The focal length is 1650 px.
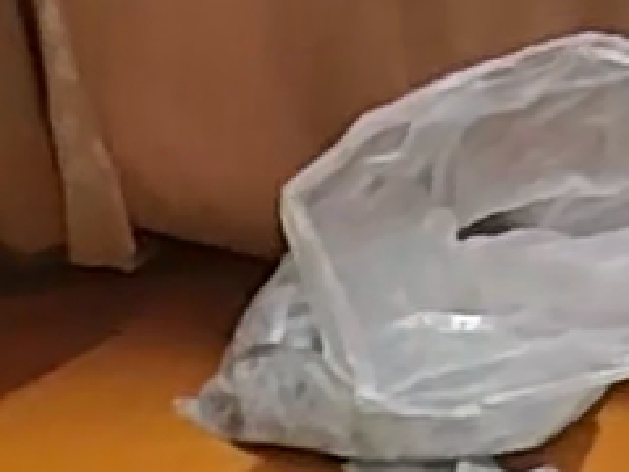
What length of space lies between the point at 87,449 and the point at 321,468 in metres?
0.112

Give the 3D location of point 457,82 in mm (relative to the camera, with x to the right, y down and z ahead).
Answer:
(49, -54, 596)

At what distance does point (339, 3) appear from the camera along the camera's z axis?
0.765m

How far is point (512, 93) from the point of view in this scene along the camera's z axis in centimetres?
59.9

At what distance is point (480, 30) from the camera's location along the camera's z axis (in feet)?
2.461

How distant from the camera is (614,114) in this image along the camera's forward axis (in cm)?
62.5

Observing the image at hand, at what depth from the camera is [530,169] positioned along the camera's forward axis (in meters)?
0.666

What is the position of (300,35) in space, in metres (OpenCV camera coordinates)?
(-0.007, -0.093, 0.778)

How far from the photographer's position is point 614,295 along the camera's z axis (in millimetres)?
602

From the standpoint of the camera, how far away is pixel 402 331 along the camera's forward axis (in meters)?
0.636

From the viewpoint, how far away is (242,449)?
777mm

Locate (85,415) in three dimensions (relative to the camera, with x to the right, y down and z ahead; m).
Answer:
(-0.112, 0.088, 0.803)

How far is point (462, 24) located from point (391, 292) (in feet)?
0.453

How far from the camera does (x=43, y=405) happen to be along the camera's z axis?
2.657 ft
